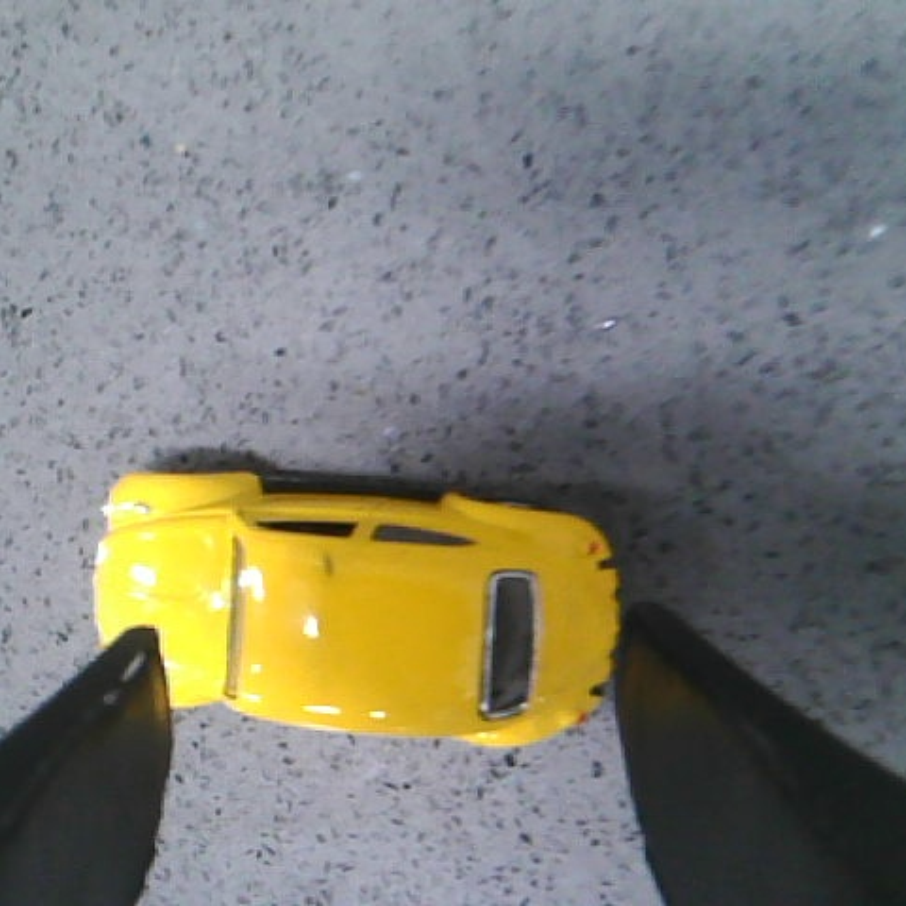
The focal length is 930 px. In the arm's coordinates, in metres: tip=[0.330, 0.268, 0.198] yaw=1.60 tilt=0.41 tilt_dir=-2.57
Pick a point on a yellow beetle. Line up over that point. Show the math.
Yellow beetle: at (335, 608)
Going straight down, the gripper lands at: (467, 607)
Gap right in the image ≈ -0.023 m
Gap up in the image ≈ 0.001 m
Image right, in the arm's axes = (cos(yaw), sin(yaw)) = (cos(1.60), sin(1.60)) = (-0.029, 1.000)
Image up, in the arm's axes = (-sin(yaw), cos(yaw)) = (-1.000, -0.029)
Move = gap right * image right + gap up * image up = -0.023 * (-0.029, 1.000) + 0.001 * (-1.000, -0.029) = (0.000, -0.023) m
Goal = tip + move = (0.330, 0.268) + (0.000, -0.023) = (0.330, 0.245) m
Distance to move = sqrt(0.000^2 + (-0.023)^2) = 0.023 m
Lined up before moving (within 0.02 m)? 0.023 >= 0.02, so no
